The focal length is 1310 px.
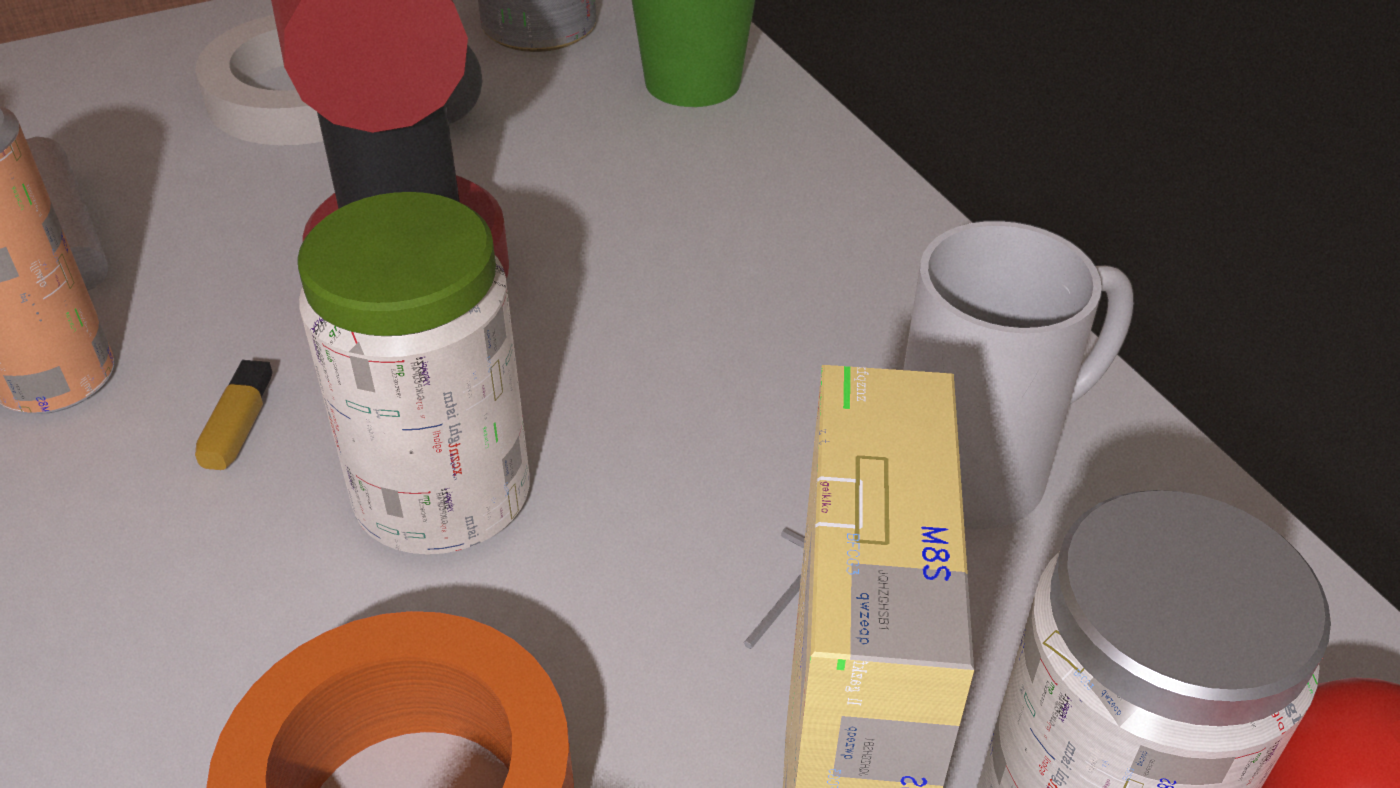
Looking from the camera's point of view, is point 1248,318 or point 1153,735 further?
point 1248,318

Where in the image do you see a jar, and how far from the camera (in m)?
(1161,652), 0.322 m

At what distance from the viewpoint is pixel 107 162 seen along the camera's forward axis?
2.392 feet

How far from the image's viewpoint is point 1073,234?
2.26 meters

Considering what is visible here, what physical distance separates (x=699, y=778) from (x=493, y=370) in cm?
16.3

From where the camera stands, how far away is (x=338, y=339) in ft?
1.48

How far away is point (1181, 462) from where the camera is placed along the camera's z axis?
57.0 cm

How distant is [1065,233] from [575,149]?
167.5 centimetres

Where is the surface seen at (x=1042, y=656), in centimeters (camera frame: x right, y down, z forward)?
(9.1, 7.0, 34.8)

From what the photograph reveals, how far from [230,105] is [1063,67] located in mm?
2234

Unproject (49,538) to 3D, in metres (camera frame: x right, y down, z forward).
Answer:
(-0.265, 0.059, 0.534)

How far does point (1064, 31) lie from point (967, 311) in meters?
2.44

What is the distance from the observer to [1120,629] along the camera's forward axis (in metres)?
0.33

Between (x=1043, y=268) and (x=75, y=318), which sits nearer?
(x=1043, y=268)

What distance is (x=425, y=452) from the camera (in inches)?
18.97

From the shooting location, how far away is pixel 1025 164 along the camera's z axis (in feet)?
7.90

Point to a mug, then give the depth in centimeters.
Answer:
(1012, 363), 47.7 centimeters

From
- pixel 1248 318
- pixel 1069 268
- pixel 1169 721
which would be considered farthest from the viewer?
pixel 1248 318

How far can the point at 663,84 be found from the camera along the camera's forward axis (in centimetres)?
76.9
